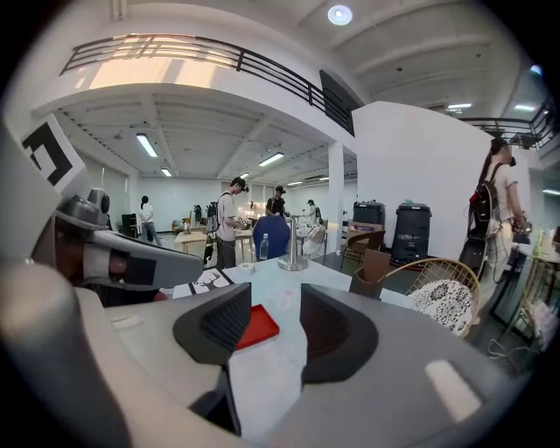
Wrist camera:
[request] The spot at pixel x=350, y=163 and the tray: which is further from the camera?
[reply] The spot at pixel x=350, y=163
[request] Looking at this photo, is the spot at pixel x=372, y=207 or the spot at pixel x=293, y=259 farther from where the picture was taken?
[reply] The spot at pixel x=372, y=207
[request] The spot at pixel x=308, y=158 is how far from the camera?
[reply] Roughly 3.59 m
